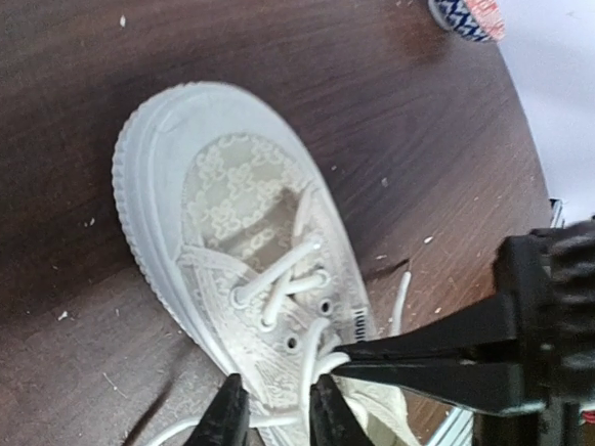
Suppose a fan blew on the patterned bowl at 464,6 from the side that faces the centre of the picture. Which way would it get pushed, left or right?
right

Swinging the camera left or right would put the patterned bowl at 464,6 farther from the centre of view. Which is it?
left

